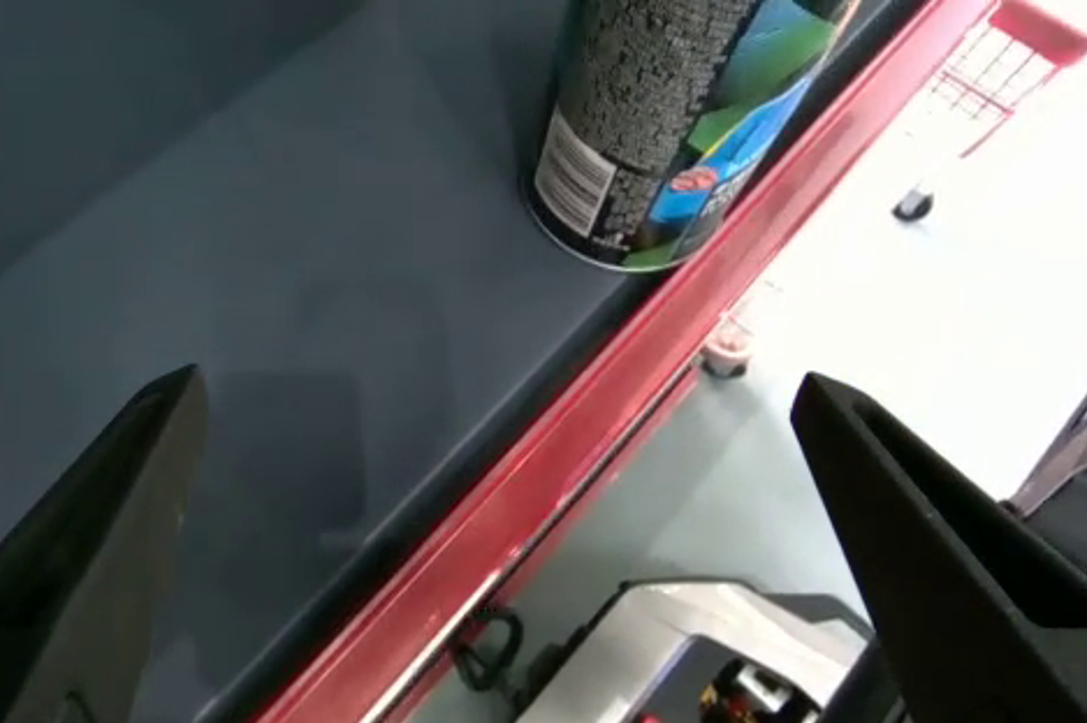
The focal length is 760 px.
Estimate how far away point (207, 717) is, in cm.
18.8
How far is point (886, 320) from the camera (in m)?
1.362
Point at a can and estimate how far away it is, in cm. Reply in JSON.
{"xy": [684, 72], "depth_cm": 16.7}
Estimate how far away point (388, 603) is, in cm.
20.2
